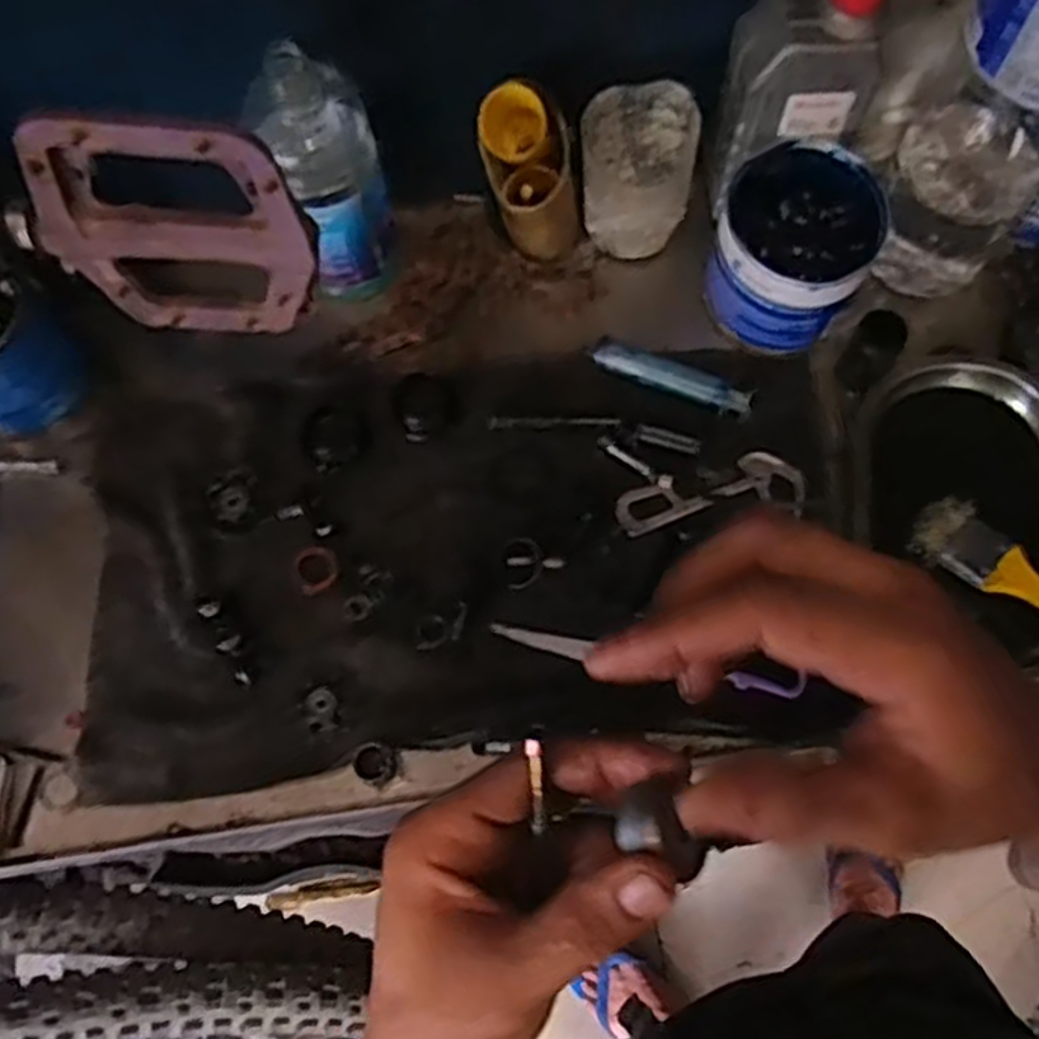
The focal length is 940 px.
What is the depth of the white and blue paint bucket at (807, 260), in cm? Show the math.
Endpoints: (792, 141), (792, 354)
Actual span ≈ 13.9 cm
Span in pixels = 354 − 141 = 213 px
Distance = focal length × actual span / span in pixels = 940 × 13.9 / 213 = 61.3 cm
